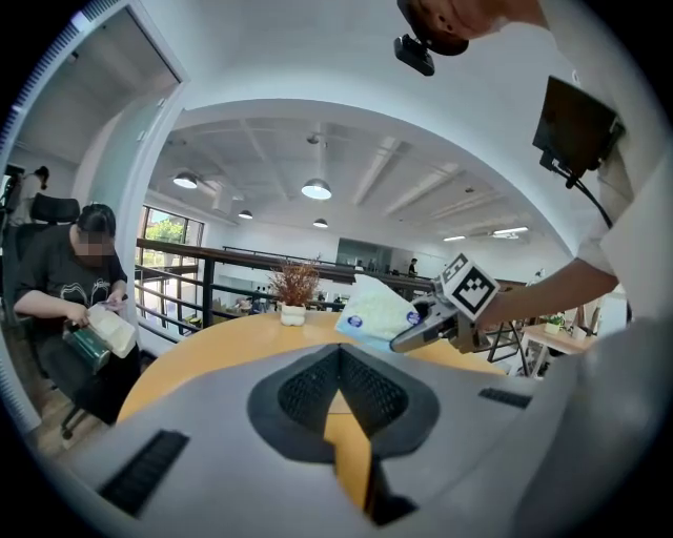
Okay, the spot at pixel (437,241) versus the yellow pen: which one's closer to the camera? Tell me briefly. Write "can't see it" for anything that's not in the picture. can't see it
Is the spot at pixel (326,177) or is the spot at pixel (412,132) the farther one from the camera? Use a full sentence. Measured from the camera, the farther of the spot at pixel (326,177) and the spot at pixel (412,132) is the spot at pixel (326,177).
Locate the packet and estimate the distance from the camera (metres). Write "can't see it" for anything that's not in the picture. (378,310), 0.24 metres
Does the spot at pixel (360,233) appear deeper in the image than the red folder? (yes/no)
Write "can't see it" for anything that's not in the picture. can't see it
